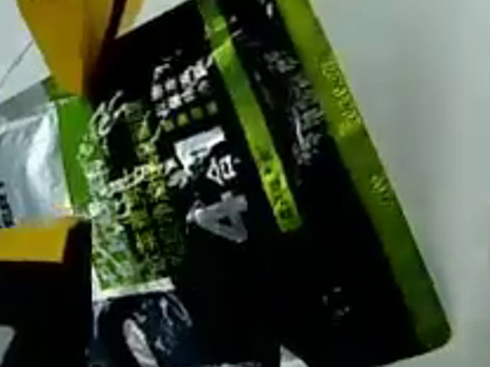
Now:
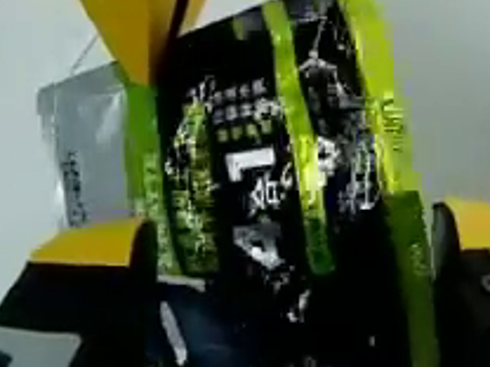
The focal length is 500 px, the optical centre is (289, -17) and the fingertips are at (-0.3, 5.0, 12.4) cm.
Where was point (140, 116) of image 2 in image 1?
[73, 126]
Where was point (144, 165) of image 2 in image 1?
[82, 170]
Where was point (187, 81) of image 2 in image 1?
[122, 83]
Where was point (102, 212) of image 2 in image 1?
[35, 215]
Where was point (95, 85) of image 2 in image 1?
[22, 109]
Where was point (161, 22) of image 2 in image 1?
[104, 31]
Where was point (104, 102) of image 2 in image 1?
[33, 124]
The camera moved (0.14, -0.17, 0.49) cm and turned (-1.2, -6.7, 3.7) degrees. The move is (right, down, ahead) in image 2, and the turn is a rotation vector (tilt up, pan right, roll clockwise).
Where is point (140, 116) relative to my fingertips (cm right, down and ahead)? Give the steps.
Same point in image 1: (73, 126)
Lens distortion: too large to triangulate
Depth ≈ 14.6 cm
Right of the camera ≈ -4.6 cm
Down from the camera ≈ 4.1 cm
From the fingertips = (right, down, depth) - fingertips = (-4.6, 4.1, 14.6) - (-0.3, 5.0, 12.4) = (-4.3, -0.9, 2.2) cm
Between the fingers? no
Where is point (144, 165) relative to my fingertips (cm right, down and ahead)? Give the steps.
Same point in image 1: (82, 170)
Lens distortion: too large to triangulate
Depth ≈ 14.1 cm
Right of the camera ≈ -4.4 cm
Down from the camera ≈ 5.6 cm
From the fingertips = (right, down, depth) - fingertips = (-4.4, 5.6, 14.1) - (-0.3, 5.0, 12.4) = (-4.1, 0.6, 1.7) cm
Between the fingers? no
